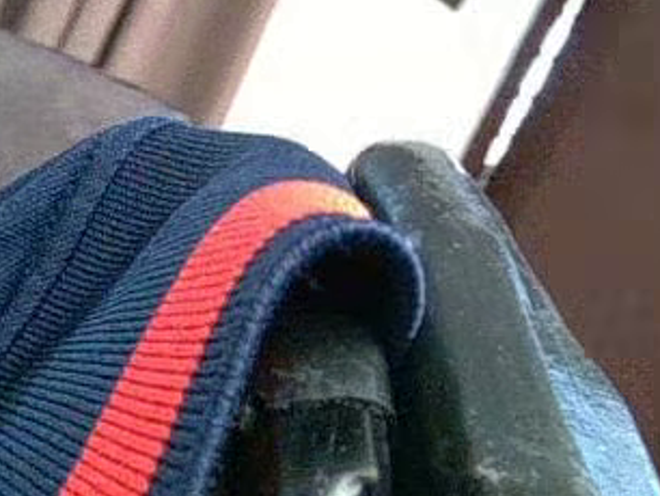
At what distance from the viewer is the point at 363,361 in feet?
0.205

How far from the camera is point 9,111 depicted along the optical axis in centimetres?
87.3

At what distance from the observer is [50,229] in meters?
0.094

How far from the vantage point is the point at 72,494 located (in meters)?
0.062

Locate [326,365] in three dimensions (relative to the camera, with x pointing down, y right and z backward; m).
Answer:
(0.008, 0.000, -0.062)

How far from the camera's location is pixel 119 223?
9.3 centimetres

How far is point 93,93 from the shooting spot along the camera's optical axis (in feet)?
3.108

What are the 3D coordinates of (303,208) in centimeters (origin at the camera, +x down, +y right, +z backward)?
(-0.3, -0.2, -6.2)

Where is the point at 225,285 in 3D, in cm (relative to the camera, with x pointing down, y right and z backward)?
(0.3, -0.7, -6.0)

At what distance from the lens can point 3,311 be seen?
0.090 meters

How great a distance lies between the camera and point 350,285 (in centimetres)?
6.8

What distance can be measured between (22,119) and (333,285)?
0.883 meters

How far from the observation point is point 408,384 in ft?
0.207
